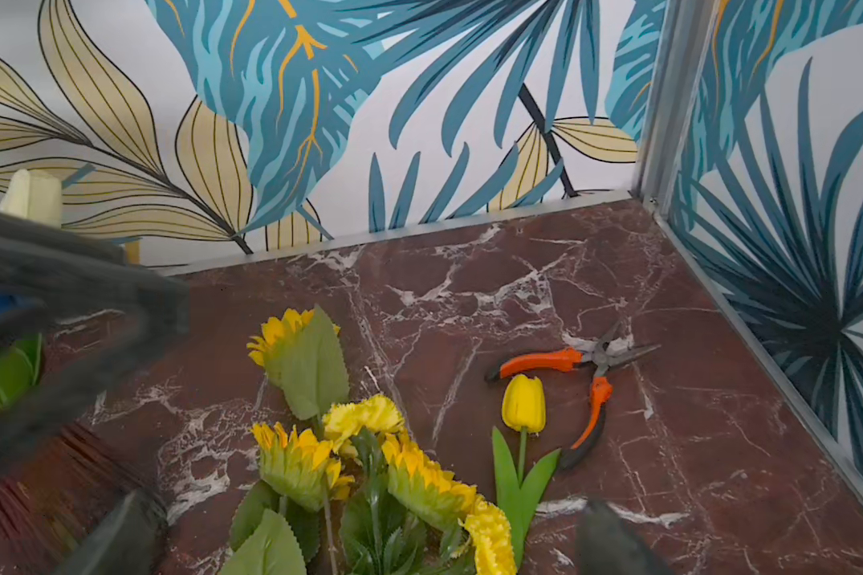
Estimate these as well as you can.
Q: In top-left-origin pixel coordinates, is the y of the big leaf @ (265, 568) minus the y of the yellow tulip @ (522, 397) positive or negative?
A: positive
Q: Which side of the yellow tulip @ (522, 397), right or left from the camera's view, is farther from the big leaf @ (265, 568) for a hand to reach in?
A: right
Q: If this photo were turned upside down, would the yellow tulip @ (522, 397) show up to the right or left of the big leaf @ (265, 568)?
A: left
